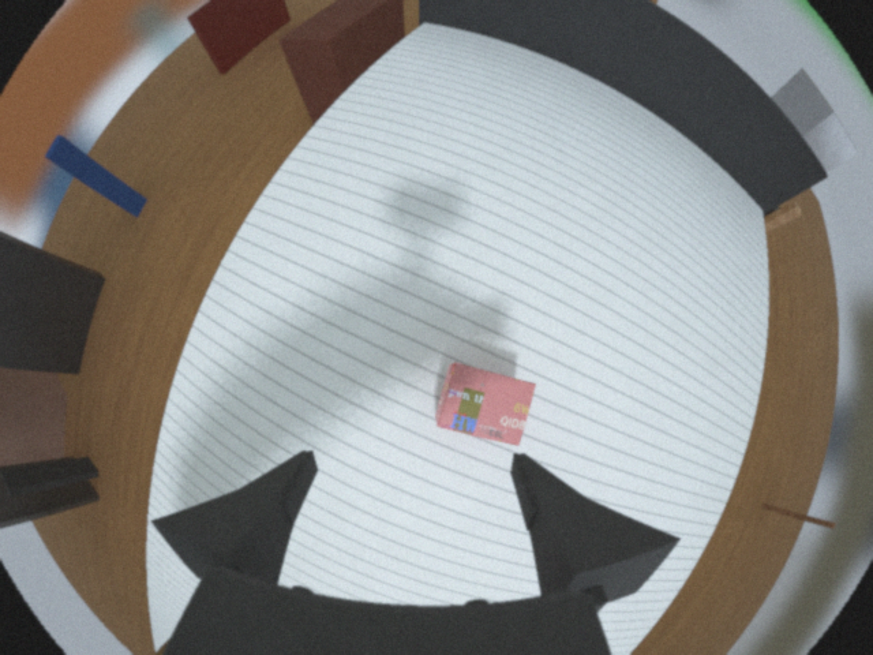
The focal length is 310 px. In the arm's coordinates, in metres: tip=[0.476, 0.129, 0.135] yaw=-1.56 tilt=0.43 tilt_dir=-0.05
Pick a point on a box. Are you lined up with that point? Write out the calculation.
Box: pixel (484, 404)
Going straight down, the gripper lands at: (420, 411)
Offset right in the picture ≈ 0.048 m
Offset up in the picture ≈ 0.012 m
Picture right, in the arm's axes = (cos(yaw), sin(yaw)) = (cos(-1.56), sin(-1.56)) = (0.011, -1.000)
Picture up, in the arm's axes = (-sin(yaw), cos(yaw)) = (1.000, 0.011)
Move = offset right * picture right + offset up * picture up = 0.048 * (0.011, -1.000) + 0.012 * (1.000, 0.011) = (0.013, -0.048) m
Goal = tip + move = (0.476, 0.129) + (0.013, -0.048) = (0.489, 0.081) m
Distance to move = sqrt(0.013^2 + (-0.048)^2) = 0.050 m
Lined up (within 0.02 m)? 0.050 >= 0.02, so no
